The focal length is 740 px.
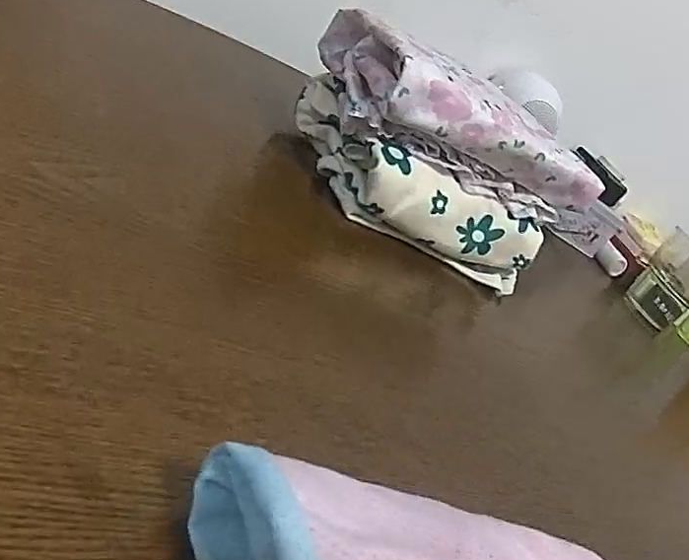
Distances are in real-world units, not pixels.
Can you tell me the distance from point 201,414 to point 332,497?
0.234 ft

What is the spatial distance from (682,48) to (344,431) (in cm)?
74.0

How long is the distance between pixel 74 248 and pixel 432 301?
222mm

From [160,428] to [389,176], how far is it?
0.802ft

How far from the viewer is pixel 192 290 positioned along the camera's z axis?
0.278 meters

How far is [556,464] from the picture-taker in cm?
35.4

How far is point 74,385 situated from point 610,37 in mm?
732

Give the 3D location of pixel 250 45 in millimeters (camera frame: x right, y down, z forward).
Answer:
(-83, -218, 648)

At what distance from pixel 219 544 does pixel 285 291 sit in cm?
16.4

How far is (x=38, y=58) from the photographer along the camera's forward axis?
0.366 metres

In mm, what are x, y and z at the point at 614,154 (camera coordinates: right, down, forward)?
(328, -166, 858)

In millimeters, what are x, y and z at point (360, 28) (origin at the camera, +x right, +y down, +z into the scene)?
(10, -160, 445)

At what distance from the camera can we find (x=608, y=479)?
0.384 meters

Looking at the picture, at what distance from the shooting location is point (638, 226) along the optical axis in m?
0.905

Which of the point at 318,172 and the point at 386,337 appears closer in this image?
the point at 386,337

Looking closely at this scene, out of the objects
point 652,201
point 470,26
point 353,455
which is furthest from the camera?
point 652,201

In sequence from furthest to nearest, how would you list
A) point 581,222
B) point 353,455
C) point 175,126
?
point 581,222
point 175,126
point 353,455

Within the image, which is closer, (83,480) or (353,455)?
(83,480)

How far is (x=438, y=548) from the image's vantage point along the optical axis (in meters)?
0.174

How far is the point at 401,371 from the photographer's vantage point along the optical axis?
1.080 ft

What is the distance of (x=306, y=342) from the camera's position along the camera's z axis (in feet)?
0.974

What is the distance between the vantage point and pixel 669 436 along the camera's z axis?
53.3cm
